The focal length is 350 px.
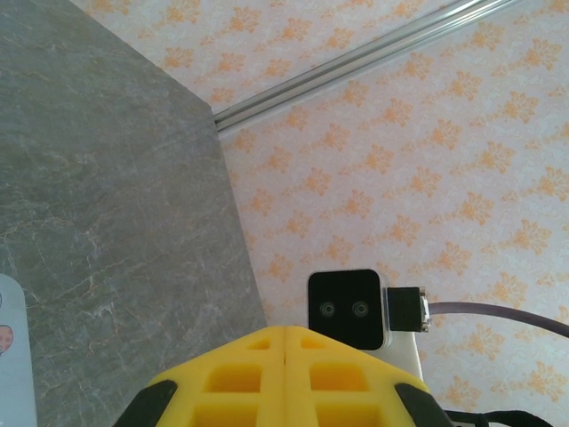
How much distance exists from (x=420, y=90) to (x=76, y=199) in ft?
1.952

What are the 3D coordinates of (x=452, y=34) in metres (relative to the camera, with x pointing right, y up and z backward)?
(0.317, 0.332, -0.639)

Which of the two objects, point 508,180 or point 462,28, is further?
point 462,28

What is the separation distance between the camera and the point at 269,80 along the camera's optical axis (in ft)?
2.293

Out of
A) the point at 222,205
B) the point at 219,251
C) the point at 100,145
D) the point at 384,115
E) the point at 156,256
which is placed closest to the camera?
the point at 100,145

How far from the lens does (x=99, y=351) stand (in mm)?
303

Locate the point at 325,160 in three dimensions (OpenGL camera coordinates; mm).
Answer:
(91, 107, -695)

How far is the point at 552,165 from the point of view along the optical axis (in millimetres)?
563

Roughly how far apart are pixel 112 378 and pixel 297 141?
539 millimetres

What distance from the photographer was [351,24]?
603mm

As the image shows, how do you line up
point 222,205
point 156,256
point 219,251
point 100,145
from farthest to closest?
1. point 222,205
2. point 219,251
3. point 156,256
4. point 100,145

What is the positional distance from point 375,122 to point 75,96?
1.651 ft

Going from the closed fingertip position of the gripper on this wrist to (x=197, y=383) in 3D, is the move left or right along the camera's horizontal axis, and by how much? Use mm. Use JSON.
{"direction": "left", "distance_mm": 16}

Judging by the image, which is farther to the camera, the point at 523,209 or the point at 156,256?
the point at 523,209

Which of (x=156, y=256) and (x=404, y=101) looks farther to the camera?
(x=404, y=101)

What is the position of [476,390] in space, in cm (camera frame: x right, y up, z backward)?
(31.9, -28.6, -56.4)

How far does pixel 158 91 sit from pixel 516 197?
1.992 ft

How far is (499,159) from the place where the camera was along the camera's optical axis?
1.937 ft

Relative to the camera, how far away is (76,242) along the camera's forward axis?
31.7 cm

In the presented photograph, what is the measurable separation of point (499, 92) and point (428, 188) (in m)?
0.203

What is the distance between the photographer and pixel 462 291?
0.587 metres

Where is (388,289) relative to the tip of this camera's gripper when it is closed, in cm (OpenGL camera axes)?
(5.7, -0.6, -9.4)

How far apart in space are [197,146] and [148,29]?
0.621ft

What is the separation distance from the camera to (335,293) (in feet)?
0.624

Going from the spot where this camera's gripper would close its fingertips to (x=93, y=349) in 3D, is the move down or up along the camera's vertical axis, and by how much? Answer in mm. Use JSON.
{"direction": "down", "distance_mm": 82}

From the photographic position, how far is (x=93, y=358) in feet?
0.973

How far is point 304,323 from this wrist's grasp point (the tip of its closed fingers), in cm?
60.3
